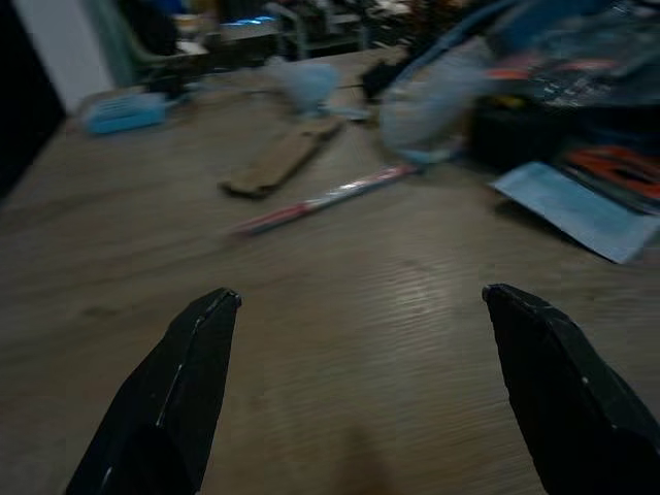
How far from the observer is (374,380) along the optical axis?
0.197 m

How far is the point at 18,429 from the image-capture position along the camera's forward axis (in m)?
0.188

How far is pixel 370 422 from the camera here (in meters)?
0.180

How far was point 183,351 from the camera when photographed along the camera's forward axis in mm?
72

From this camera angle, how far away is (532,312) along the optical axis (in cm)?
8.9

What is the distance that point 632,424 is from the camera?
63 mm

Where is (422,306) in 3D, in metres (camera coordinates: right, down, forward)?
(0.049, 0.034, 0.235)

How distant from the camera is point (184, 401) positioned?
77 mm

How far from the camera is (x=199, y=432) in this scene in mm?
82

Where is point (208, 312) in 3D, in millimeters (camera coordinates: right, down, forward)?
(-25, 14, 86)

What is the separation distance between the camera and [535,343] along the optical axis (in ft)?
0.277
